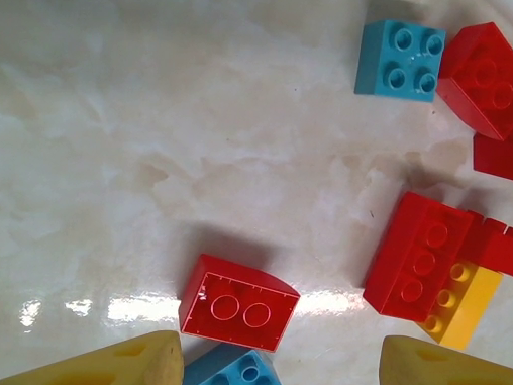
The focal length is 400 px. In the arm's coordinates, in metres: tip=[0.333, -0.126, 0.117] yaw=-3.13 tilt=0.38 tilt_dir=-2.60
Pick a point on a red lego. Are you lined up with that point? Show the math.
Red lego: at (237, 304)
Where the gripper would land: (209, 225)
Gap right in the image ≈ 0.009 m
Gap up in the image ≈ -0.032 m
Image right, in the arm's axes = (cos(yaw), sin(yaw)) = (cos(-3.13), sin(-3.13)) = (-1.000, -0.012)
Image up, in the arm's axes = (-sin(yaw), cos(yaw)) = (0.012, -1.000)
Move = gap right × image right + gap up × image up = 0.009 × (-1.000, -0.012) + (-0.032) × (0.012, -1.000) = (-0.009, 0.032) m
New position = tip + move = (0.333, -0.126) + (-0.009, 0.032) = (0.324, -0.094) m
Distance to move = √((-0.009)² + 0.032²) = 0.033 m
Lined up (within 0.02 m)? 0.033 ≥ 0.02, so no
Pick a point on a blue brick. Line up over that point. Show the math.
Blue brick: at (401, 53)
Where the gripper would land: (209, 225)
Gap right in the image ≈ 0.083 m
Gap up in the image ≈ 0.078 m
Image right, in the arm's axes = (cos(yaw), sin(yaw)) = (cos(-3.13), sin(-3.13)) = (-1.000, -0.012)
Image up, in the arm's axes = (-sin(yaw), cos(yaw)) = (0.012, -1.000)
Move = gap right × image right + gap up × image up = 0.083 × (-1.000, -0.012) + 0.078 × (0.012, -1.000) = (-0.082, -0.079) m
New position = tip + move = (0.333, -0.126) + (-0.082, -0.079) = (0.251, -0.205) m
Distance to move = √((-0.082)² + (-0.079)²) = 0.114 m
Already lined up (within 0.02 m)? 0.114 ≥ 0.02, so no
